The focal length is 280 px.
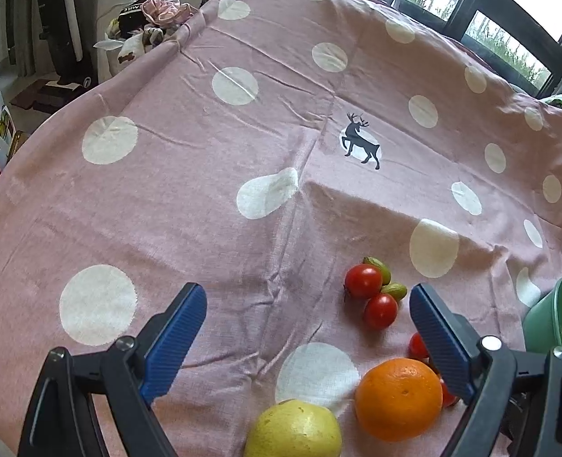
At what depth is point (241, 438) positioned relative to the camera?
12.7 centimetres

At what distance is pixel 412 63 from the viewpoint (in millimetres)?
420

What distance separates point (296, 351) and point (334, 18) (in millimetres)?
544

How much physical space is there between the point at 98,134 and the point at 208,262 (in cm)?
19.7

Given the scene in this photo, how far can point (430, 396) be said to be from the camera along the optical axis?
0.447 feet

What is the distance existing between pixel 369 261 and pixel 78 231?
0.884 ft

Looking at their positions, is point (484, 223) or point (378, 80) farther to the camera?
point (378, 80)

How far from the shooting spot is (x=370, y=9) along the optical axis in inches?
16.05

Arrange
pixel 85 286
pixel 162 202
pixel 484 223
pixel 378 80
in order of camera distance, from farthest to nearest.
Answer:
pixel 378 80 > pixel 484 223 > pixel 162 202 > pixel 85 286

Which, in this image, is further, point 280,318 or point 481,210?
point 481,210

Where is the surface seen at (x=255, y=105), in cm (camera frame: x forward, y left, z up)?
(34.6, 3.7, 16.5)

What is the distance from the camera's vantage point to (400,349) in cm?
20.8

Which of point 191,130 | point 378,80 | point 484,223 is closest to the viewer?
point 191,130

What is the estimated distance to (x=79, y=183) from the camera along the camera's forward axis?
0.22 meters

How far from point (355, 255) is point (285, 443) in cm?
17.9

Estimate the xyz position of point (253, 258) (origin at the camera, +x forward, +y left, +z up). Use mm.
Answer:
(209, 21, -23)

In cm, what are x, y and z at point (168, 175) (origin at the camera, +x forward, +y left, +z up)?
(25.9, 11.5, 5.2)

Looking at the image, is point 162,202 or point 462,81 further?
point 462,81

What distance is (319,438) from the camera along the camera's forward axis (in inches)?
4.47

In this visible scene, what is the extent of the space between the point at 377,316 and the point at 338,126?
27.1cm

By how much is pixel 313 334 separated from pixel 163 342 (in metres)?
0.14

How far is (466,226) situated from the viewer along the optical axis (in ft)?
1.06

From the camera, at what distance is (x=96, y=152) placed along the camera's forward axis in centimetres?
24.1
